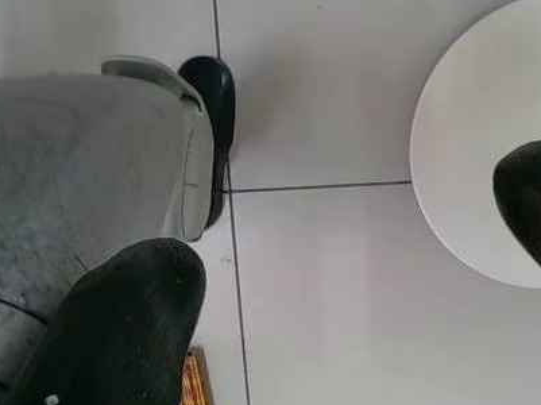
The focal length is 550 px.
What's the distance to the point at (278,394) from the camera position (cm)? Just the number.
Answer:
64.8
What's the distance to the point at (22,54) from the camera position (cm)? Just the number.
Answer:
56.6
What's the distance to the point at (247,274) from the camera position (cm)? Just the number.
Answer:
61.9
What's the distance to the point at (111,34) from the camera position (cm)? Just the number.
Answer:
55.9
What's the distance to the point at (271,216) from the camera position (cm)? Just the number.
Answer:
60.3
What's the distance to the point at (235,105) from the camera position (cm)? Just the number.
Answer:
57.5
